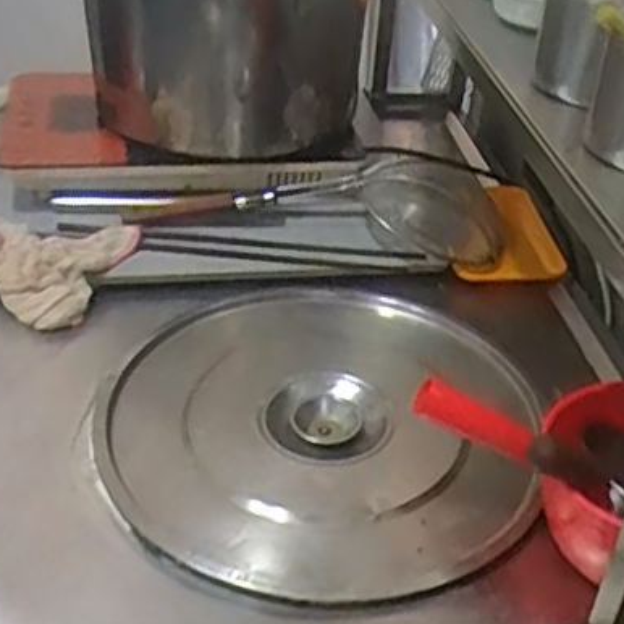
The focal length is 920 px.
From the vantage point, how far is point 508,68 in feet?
3.244

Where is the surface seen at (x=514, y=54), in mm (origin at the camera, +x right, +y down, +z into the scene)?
(219, -278, 998)

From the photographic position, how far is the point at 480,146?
4.442 ft

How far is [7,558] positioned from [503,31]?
0.721m

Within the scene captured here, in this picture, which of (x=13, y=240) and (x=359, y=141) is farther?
(x=359, y=141)

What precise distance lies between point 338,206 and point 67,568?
1.781 feet

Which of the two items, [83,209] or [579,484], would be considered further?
[83,209]

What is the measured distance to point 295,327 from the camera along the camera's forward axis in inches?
38.65

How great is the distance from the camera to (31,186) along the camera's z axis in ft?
3.783

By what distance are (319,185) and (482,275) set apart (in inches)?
8.59

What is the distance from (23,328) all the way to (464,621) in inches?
21.72

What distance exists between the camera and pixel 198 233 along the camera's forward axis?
3.542 ft

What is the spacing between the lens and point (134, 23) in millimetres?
1013

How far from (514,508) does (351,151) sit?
54.7cm

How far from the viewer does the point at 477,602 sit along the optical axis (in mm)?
660

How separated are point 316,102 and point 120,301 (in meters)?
0.341

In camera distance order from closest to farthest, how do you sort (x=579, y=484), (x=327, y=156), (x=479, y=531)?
(x=579, y=484) → (x=479, y=531) → (x=327, y=156)

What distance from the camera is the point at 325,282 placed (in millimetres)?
1026

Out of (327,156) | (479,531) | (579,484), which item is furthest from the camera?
(327,156)

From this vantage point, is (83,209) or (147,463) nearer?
(147,463)

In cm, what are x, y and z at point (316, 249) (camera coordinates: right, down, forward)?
(0.5, -7.2, 106.4)

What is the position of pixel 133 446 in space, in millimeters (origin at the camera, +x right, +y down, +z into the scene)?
(-153, 116, 787)

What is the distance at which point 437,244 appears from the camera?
1.046 metres
